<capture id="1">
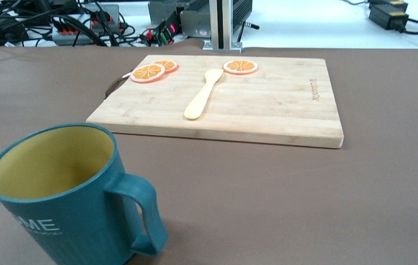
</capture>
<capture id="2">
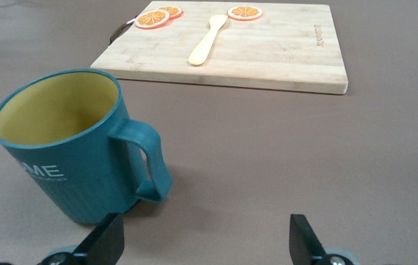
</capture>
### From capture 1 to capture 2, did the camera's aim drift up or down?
down

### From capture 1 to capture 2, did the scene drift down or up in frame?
up

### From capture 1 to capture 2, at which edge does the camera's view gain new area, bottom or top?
bottom

